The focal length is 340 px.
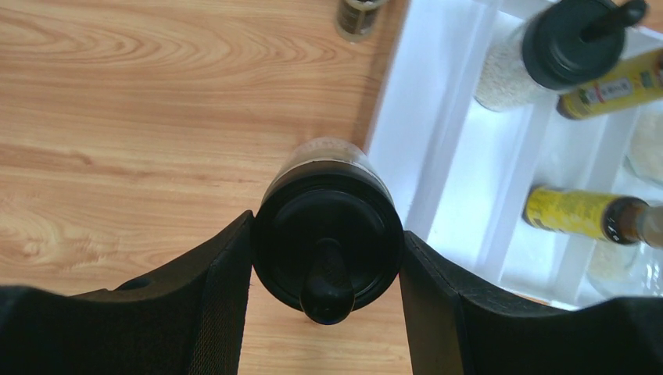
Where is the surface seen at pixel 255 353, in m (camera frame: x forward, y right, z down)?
(0.342, -0.084, 0.166)

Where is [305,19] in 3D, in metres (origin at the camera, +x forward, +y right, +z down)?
(0.327, -0.031, -0.167)

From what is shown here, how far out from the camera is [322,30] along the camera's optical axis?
0.329 meters

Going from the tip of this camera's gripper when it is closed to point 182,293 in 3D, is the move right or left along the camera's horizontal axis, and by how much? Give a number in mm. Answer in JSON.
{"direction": "left", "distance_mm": 33}

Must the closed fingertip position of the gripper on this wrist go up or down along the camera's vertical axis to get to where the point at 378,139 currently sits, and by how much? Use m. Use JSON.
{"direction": "up", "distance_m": 0.070}

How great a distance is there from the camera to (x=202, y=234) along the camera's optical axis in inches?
13.15

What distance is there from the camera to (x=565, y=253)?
0.350 meters

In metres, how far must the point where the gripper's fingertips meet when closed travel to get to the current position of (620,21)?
0.211

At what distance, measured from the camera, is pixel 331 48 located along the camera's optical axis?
330 millimetres

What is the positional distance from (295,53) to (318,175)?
24.2 cm

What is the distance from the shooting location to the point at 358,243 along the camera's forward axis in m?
0.129

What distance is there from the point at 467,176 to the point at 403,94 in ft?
0.346

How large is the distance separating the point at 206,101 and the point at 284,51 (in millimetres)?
91

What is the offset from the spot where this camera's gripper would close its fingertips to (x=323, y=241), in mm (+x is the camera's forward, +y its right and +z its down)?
(-23, -5, 0)

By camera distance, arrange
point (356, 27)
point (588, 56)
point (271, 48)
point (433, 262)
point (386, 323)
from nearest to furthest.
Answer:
point (433, 262), point (588, 56), point (356, 27), point (271, 48), point (386, 323)

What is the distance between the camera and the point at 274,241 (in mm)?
126

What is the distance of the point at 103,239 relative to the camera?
32.8 cm

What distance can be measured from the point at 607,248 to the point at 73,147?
533mm

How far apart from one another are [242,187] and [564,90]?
28.5 centimetres

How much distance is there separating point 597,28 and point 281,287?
24.8cm

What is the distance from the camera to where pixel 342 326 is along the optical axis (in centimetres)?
34.6

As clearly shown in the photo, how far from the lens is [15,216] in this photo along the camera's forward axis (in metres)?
0.322

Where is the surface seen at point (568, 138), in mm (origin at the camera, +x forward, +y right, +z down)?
(345, 239, -54)

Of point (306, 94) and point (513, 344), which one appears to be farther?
point (306, 94)

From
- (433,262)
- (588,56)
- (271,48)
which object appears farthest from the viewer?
(271,48)

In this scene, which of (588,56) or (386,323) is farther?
(386,323)

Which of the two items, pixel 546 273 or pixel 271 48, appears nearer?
pixel 271 48
